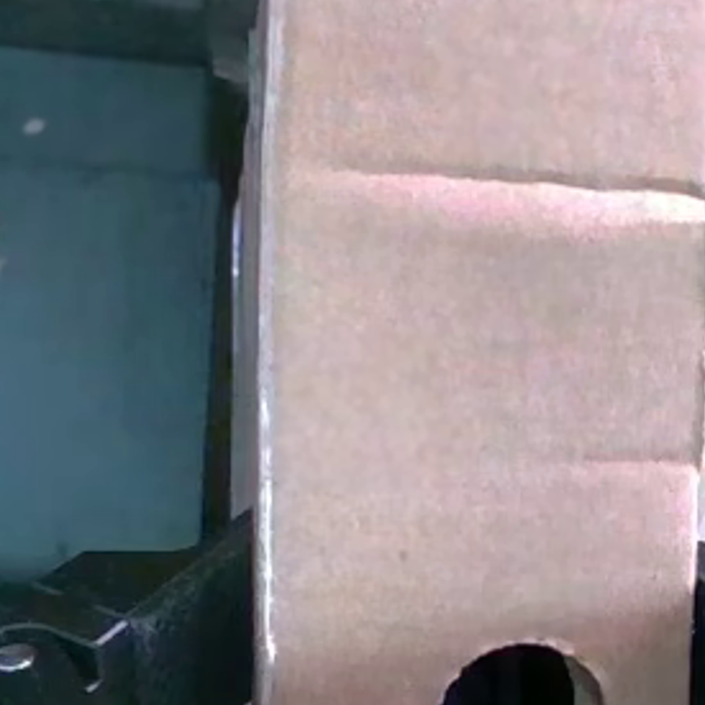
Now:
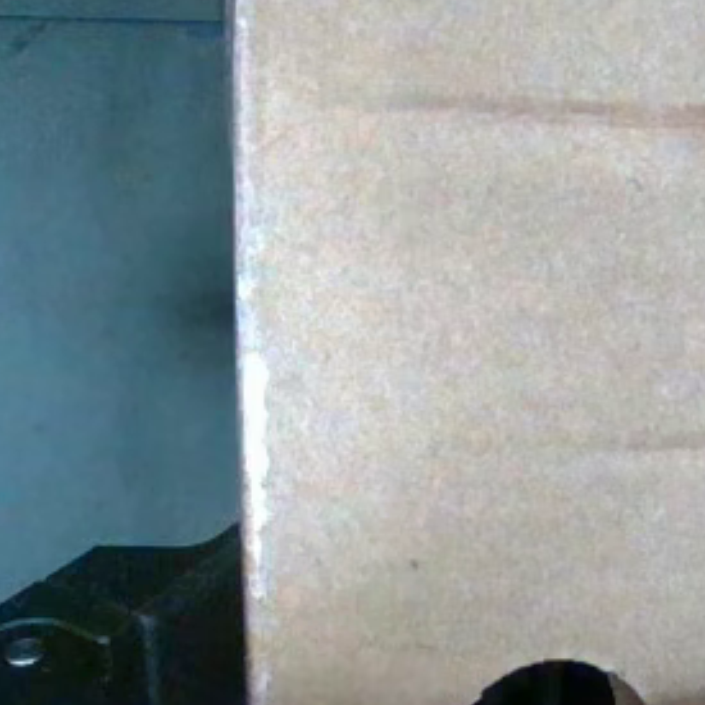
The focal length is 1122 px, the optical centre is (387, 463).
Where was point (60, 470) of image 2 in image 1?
[85, 423]
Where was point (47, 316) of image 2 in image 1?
[87, 330]
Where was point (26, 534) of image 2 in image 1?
[61, 461]
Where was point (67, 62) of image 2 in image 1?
[112, 189]
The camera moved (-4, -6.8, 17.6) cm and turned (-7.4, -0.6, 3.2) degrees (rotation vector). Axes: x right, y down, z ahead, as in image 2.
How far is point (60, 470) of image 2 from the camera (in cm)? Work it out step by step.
In image 1: (85, 423)
Lens distortion: small
Without the rotation = (85, 423) rotated by (7.4, 0.6, -3.2) degrees = (88, 294)
Parallax in y = 294 - 470 = -176 px
Pixels from centre = 294 - 463 = -169 px
Depth = (focal length * move down - pixels from centre * move ahead) / parallax = (1122 * (-6.8) - (-169) * 17.6) / (-176) = (-7629.6 - (-2974.4)) / (-176) = -4655.2 / (-176) = 26.4 cm
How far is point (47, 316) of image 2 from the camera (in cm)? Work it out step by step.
In image 1: (87, 330)
Lens distortion: small
Without the rotation = (87, 330) rotated by (7.4, 0.6, -3.2) degrees = (82, 198)
Parallax in y = 198 - 316 = -118 px
Pixels from centre = 198 - 463 = -265 px
Depth = (focal length * move down - pixels from centre * move ahead) / parallax = (1122 * (-6.8) - (-265) * 17.6) / (-118) = (-7629.6 - (-4664)) / (-118) = -2965.6 / (-118) = 25.1 cm
